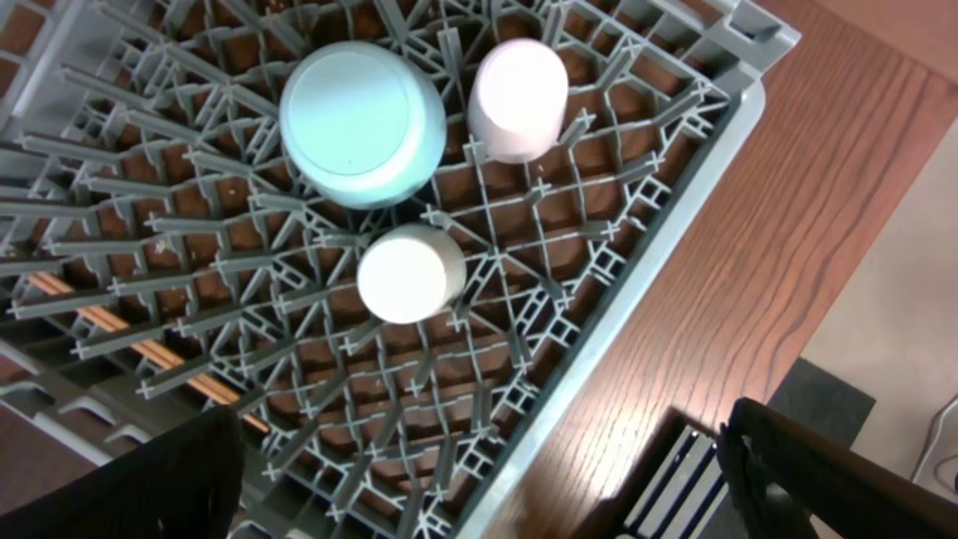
Is the chopstick at (165, 358) less than 30cm away from the gripper tips or not? Answer yes or no.
Answer: no
Is the light-blue bowl at (361, 105) less than 20cm away from the gripper tips or not? Answer yes or no.
Answer: no
